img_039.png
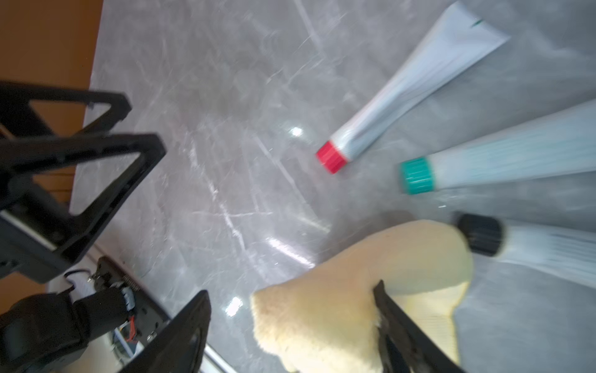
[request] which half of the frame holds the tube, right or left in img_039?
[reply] Right.
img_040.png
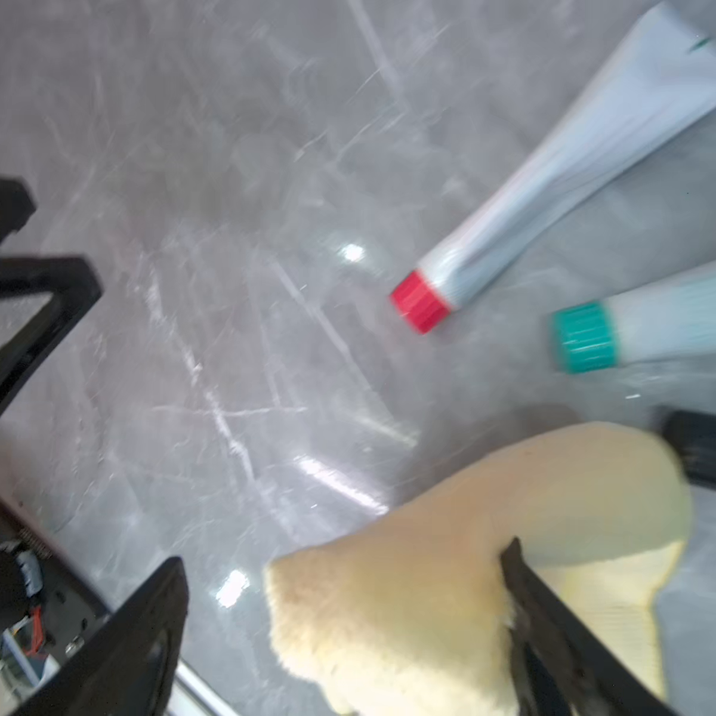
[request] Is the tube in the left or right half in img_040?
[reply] Right.
